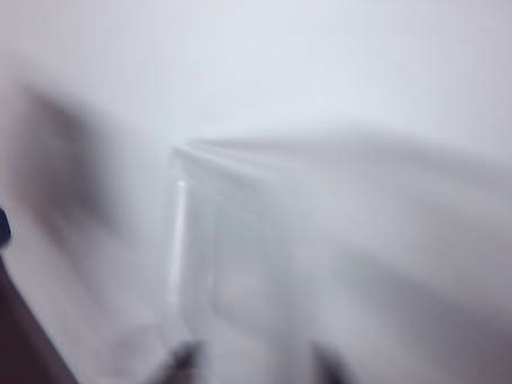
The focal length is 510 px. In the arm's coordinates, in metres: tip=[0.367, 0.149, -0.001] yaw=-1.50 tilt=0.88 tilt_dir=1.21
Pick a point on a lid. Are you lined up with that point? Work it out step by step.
Lid: pixel (225, 165)
Where the gripper would land if lowered straight down: (411, 275)
Offset right in the image ~ -0.082 m
Offset up in the image ~ 0.011 m
Image right, in the arm's axes = (cos(yaw), sin(yaw)) = (cos(-1.50), sin(-1.50)) = (0.071, -0.997)
Image up, in the arm's axes = (-sin(yaw), cos(yaw)) = (0.997, 0.071)
Move = offset right * image right + offset up * image up = -0.082 * (0.071, -0.997) + 0.011 * (0.997, 0.071) = (0.005, 0.083) m
Goal = tip + move = (0.367, 0.149) + (0.005, 0.083) = (0.372, 0.232) m
Distance to move = sqrt(0.005**2 + 0.083**2) = 0.083 m
Lined up (within 0.02 m)? 0.083 >= 0.02, so no
